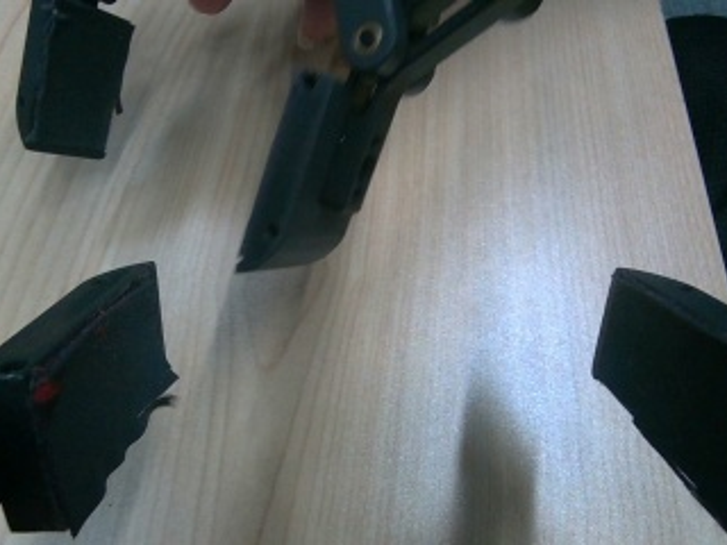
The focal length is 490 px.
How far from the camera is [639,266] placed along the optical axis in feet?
0.490

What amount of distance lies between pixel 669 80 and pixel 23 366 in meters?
0.213

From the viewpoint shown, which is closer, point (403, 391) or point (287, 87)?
point (403, 391)

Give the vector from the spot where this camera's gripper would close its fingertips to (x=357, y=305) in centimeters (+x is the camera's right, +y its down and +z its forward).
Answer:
(-0.4, 0.2, 2.6)

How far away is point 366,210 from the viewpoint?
15.5 cm

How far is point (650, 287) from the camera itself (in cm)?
8.6

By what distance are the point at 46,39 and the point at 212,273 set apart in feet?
0.240

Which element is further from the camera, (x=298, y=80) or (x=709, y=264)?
(x=709, y=264)

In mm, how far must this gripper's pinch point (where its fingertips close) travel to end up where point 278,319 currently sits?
36

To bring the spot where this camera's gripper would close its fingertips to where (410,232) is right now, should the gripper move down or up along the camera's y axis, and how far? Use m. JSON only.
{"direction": "up", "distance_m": 0.020}

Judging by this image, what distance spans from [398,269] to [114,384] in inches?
3.65

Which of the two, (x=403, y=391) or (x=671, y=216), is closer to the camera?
(x=403, y=391)

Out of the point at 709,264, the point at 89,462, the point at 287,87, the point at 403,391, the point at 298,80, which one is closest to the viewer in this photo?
the point at 89,462

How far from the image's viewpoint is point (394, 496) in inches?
4.67

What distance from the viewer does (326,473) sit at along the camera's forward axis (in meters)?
0.120

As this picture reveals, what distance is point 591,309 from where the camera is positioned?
0.467 ft

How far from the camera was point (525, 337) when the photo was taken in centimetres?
13.8

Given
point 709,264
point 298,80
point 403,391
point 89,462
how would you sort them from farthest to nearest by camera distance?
point 709,264 > point 403,391 > point 298,80 > point 89,462

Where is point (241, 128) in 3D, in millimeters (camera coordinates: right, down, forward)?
(-42, -50, 167)

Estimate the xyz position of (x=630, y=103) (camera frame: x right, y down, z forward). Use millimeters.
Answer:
(93, -60, 178)

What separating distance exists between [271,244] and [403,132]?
0.093 metres

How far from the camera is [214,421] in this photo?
0.408ft

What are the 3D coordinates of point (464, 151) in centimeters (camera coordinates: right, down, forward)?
(3.3, -4.0, 16.6)

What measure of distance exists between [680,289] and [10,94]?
214 millimetres

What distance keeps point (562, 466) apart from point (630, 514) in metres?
0.018

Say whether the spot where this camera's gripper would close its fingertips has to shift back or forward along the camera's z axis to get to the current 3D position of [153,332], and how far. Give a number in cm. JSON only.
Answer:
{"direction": "back", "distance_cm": 3.6}

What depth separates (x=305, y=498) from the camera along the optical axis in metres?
0.117
